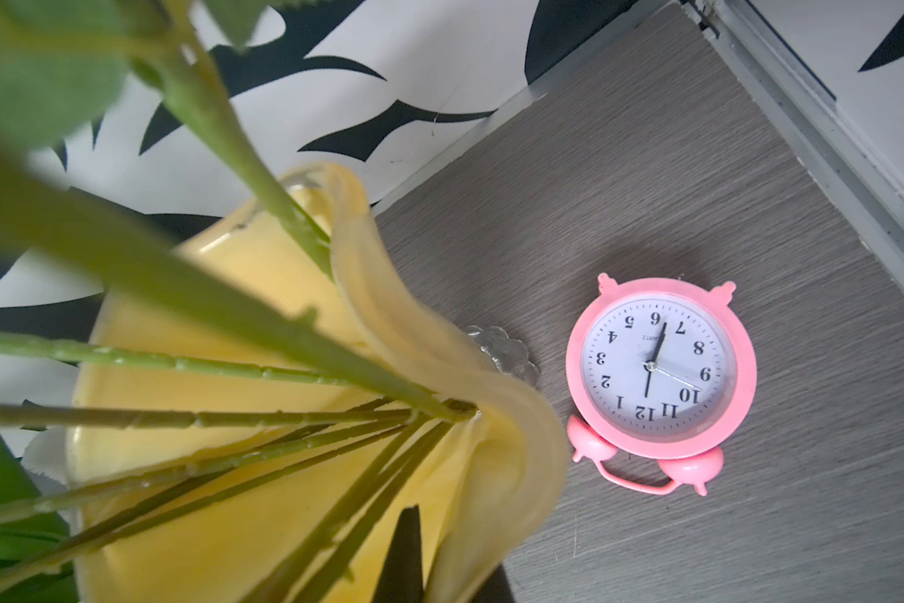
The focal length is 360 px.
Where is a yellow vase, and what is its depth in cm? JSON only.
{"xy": [469, 532], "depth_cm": 7.1}
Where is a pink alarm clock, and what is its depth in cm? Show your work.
Position in the image: (662, 365)
Endpoints: (652, 493), (667, 278)
Size in pixels = sqrt((667 - 652)**2 + (493 - 278)**2) = 216 px
Real size ~ 13.8 cm
Distance = focal length * real size / size in pixels = 360 * 13.8 / 216 = 23.0 cm
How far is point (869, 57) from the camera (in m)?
0.237
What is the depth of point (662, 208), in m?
0.271
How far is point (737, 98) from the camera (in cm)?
26.3
